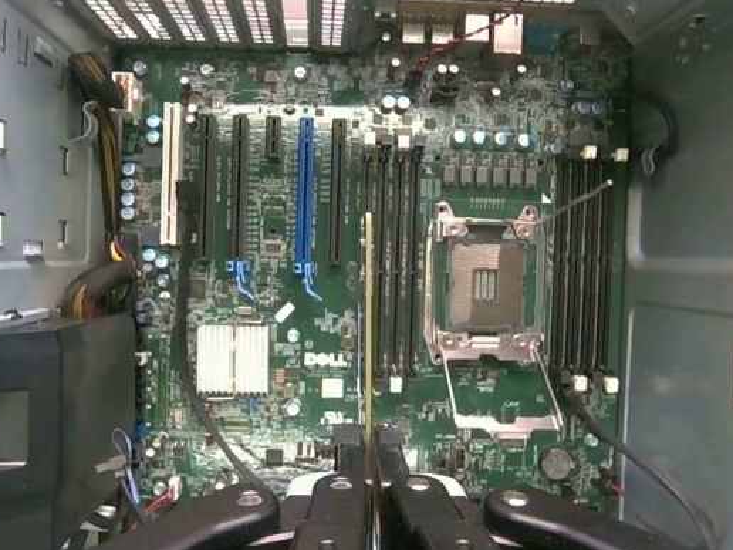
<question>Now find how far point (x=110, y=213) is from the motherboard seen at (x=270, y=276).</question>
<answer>10.6 cm.</answer>
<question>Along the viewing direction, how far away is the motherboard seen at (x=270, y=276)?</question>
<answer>35.2 cm.</answer>
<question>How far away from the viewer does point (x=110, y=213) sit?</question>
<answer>33.6 cm.</answer>
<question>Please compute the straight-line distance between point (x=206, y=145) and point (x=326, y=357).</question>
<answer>15.1 cm.</answer>
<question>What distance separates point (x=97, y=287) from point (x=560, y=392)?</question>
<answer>28.2 cm.</answer>
